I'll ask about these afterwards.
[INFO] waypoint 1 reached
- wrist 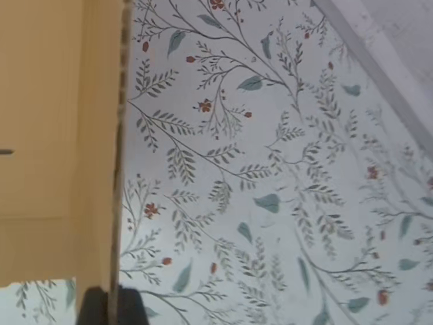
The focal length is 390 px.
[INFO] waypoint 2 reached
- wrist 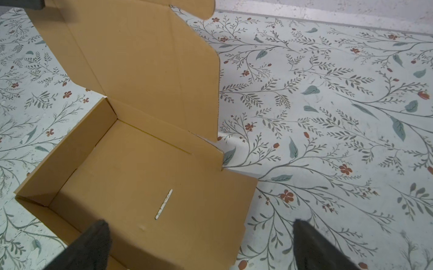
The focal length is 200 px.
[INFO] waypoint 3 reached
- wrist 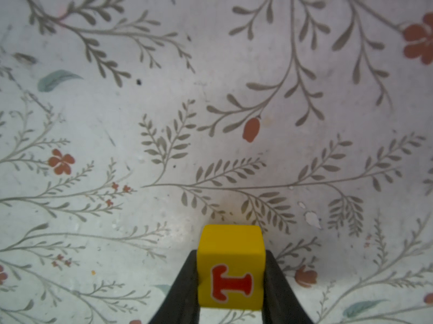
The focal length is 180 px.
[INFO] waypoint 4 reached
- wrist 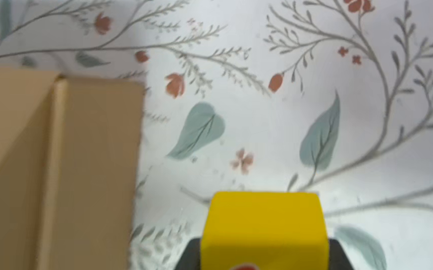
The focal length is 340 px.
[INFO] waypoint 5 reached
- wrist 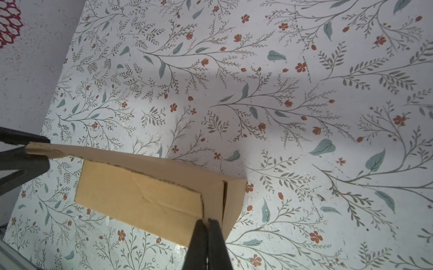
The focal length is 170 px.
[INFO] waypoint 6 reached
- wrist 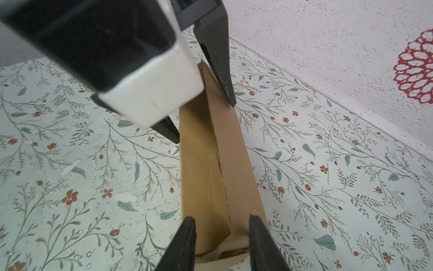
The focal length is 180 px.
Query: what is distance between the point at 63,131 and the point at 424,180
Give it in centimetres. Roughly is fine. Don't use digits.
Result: seventy-two centimetres
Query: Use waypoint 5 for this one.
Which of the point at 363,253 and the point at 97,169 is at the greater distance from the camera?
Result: the point at 363,253
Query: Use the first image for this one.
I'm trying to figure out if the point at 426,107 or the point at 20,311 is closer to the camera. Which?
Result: the point at 20,311
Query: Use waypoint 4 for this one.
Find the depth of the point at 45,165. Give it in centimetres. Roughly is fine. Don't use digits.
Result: thirteen centimetres
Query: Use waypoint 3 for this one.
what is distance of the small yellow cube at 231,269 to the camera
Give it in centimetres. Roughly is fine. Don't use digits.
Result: eight centimetres
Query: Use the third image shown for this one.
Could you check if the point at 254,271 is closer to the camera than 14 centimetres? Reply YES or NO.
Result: YES
